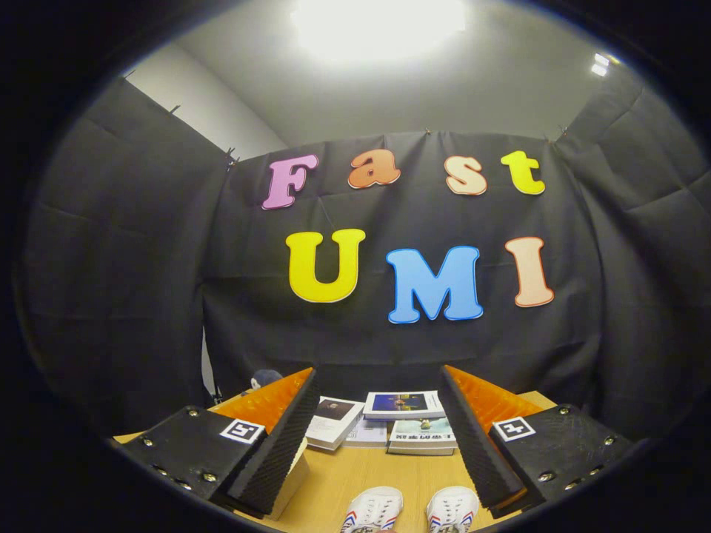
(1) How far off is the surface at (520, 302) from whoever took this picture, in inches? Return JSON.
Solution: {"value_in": 29.3}
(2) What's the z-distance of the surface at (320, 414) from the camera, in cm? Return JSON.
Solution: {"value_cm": 56.7}
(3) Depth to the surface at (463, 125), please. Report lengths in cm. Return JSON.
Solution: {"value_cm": 185.5}
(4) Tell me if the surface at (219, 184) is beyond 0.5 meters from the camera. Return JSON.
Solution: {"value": true}
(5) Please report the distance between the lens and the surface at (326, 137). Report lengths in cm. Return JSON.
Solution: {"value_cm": 226.8}
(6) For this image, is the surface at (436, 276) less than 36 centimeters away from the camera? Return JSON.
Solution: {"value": false}
